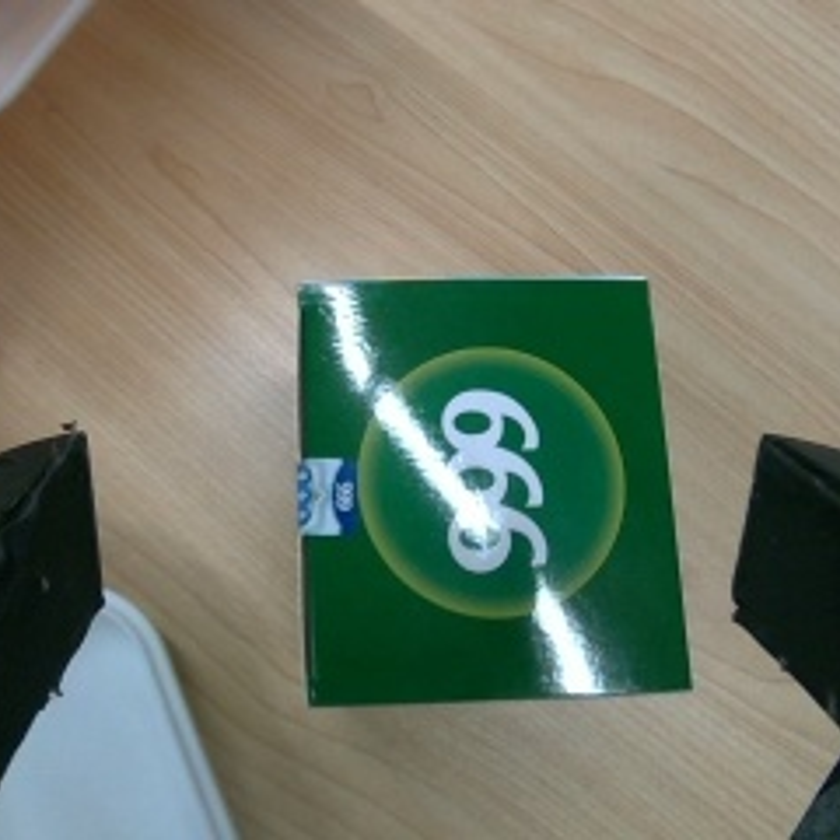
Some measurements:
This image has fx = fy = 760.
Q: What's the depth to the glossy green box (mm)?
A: 153 millimeters
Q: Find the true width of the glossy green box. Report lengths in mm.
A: 75 millimeters
